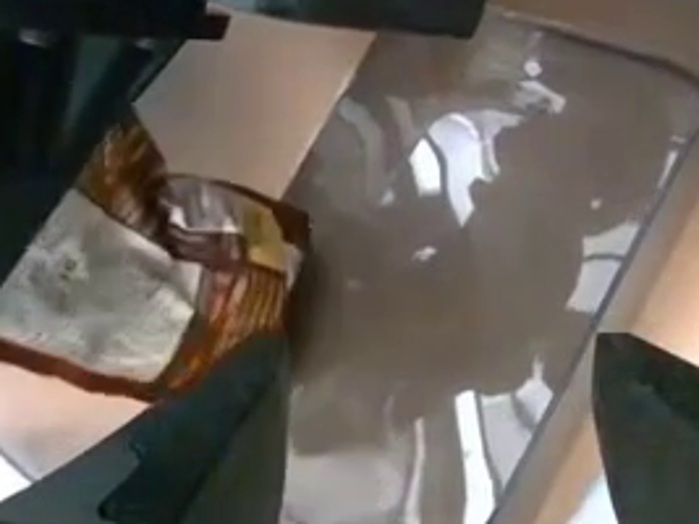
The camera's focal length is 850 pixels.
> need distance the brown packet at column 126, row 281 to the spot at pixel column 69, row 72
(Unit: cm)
6.1
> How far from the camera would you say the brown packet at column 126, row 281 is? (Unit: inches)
7.8
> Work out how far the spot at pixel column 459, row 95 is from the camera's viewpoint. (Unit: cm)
28.5
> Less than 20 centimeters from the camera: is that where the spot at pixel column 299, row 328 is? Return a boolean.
False
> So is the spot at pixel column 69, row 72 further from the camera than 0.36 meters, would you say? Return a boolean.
False
